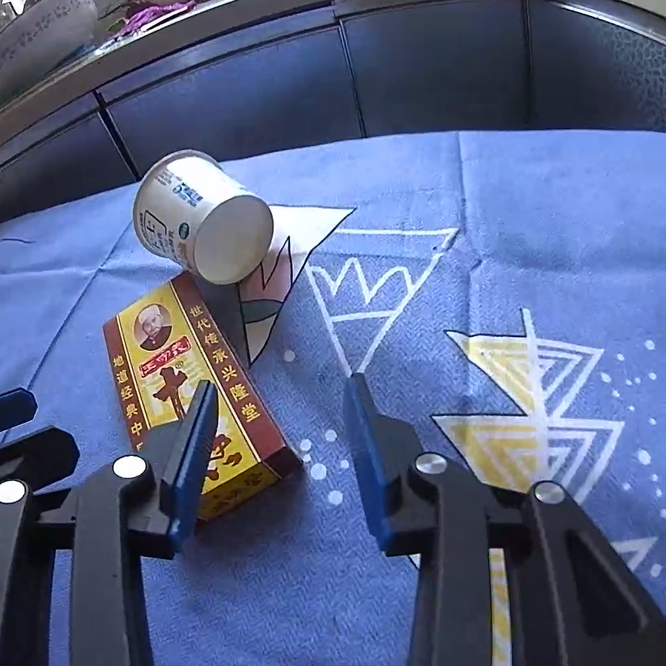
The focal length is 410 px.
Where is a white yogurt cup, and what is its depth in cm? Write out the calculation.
Position in the image: (193, 217)
Edge pixels: (169, 258), (234, 180)
Span in the image = √((234 − 169)² + (258 − 180)²) = 102 px
True span ≈ 5.3 cm
Depth = focal length × true span / span in the image = 410 × 5.3 / 102 = 21.3 cm
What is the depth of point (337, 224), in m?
0.224
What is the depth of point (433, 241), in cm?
19.3
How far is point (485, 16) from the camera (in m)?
0.517
